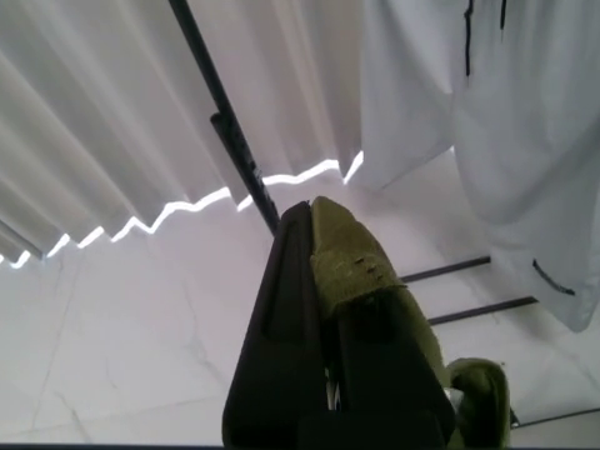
(1) Could you check which is nearer to the camera, point (80, 66) or point (63, 259)? Answer in a sentence.
Solution: Measured from the camera, the closer of point (80, 66) and point (63, 259) is point (80, 66).
(2) Quick one: depth of point (344, 109)? I need it in m. Answer in a sentence.
Solution: From where the picture was taken, point (344, 109) is about 1.36 m away.
(3) How much distance lies between point (63, 259) and point (344, 109), point to point? I need it in m. Answer in a sentence.
Solution: The 3D distance between point (63, 259) and point (344, 109) comes to 1.26 m.
(4) Compare the depth of point (144, 261) and point (153, 61); which is closer to the camera? Answer in a sentence.
Solution: Of point (153, 61) and point (144, 261), the one nearer the lens is point (153, 61).
